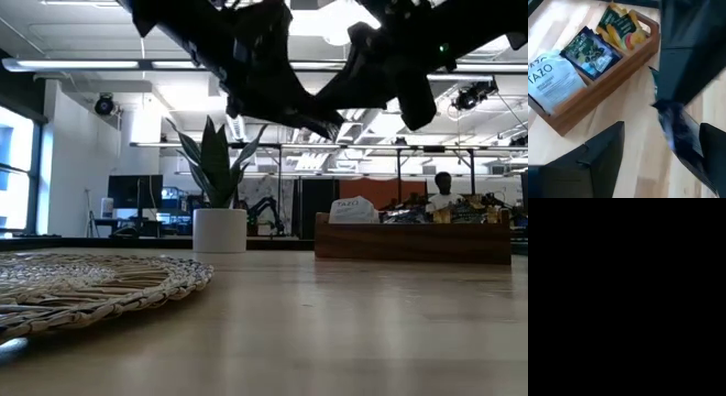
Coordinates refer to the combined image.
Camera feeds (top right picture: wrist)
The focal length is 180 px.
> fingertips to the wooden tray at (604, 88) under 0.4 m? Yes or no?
Yes.
